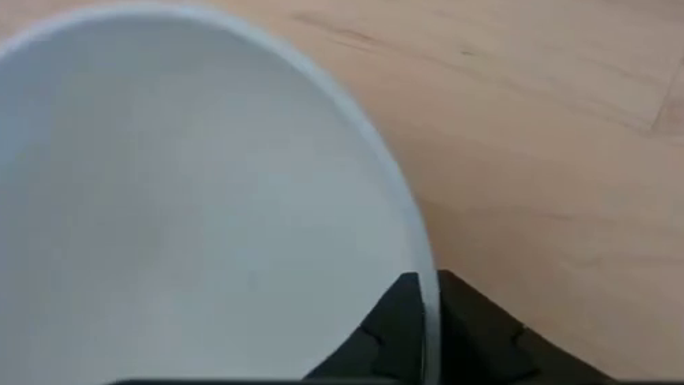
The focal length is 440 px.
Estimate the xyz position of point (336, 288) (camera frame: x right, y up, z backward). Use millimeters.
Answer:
(-1, -27, -122)

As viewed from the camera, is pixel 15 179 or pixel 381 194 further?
pixel 15 179

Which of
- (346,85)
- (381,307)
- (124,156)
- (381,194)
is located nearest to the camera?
(381,307)

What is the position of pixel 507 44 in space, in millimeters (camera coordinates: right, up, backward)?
(58, 52, -154)

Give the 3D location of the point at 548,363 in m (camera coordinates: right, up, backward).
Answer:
(0.029, -0.024, -0.058)

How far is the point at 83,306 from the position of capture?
0.465ft

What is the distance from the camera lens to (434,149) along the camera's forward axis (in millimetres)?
160

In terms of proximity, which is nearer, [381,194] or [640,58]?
[381,194]

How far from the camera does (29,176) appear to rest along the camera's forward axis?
13.2 cm

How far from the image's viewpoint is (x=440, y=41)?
0.16 meters

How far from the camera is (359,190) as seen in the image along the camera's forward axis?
0.364 feet

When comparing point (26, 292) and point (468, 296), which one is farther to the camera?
point (26, 292)

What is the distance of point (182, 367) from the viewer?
14.0cm

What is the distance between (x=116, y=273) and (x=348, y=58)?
0.11 metres

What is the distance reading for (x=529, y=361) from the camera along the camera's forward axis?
59 millimetres

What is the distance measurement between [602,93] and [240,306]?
0.445 ft

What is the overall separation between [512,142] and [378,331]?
10.4cm

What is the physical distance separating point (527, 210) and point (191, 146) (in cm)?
10.9

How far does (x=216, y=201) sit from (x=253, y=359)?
0.162 feet

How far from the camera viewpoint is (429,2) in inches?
6.51

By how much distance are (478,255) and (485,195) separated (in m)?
0.02

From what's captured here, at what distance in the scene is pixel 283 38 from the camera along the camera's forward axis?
0.19 m

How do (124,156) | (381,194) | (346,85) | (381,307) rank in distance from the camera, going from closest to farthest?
1. (381,307)
2. (381,194)
3. (124,156)
4. (346,85)
